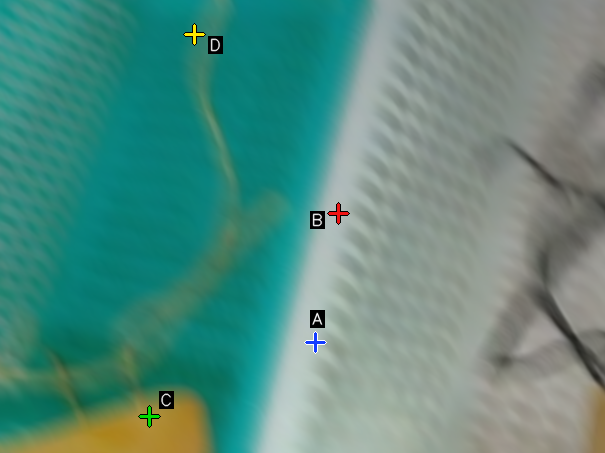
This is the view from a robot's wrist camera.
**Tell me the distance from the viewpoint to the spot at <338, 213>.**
Roughly 12.0 in

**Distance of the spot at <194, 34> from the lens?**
Roughly 20.0 in

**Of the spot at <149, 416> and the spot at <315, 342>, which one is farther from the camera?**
The spot at <315, 342>

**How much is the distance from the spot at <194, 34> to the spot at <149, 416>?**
Roughly 17.6 in

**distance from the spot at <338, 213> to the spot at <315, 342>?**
Roughly 2.0 in

